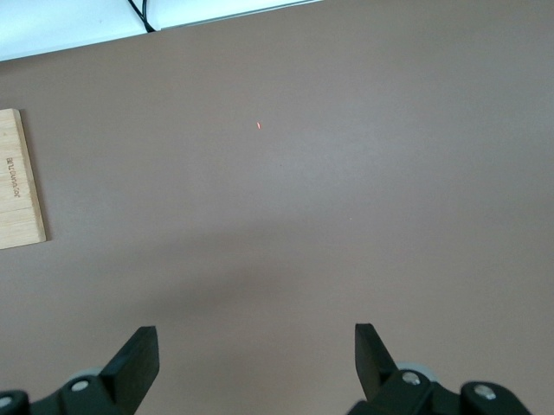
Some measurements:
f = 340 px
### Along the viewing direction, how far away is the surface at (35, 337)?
615 millimetres

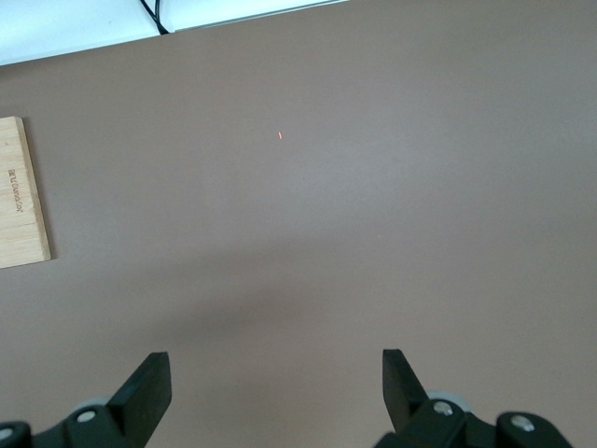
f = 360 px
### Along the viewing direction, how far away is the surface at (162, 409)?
143 millimetres

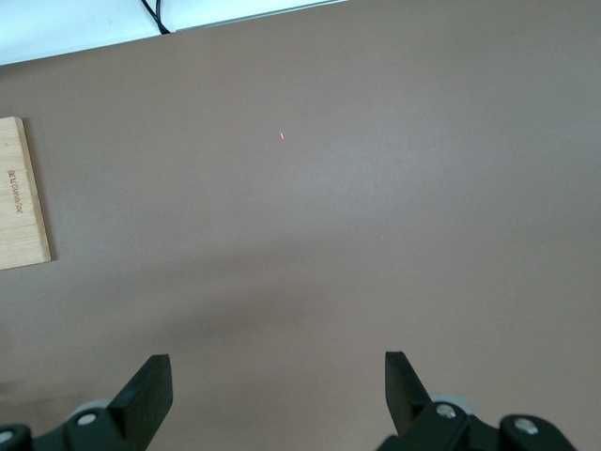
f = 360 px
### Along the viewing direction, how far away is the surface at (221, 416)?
614 millimetres

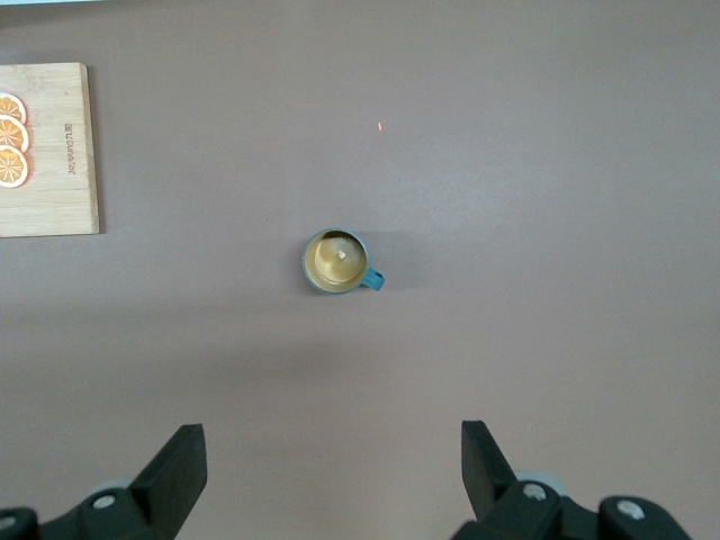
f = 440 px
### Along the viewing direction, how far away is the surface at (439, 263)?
629 millimetres

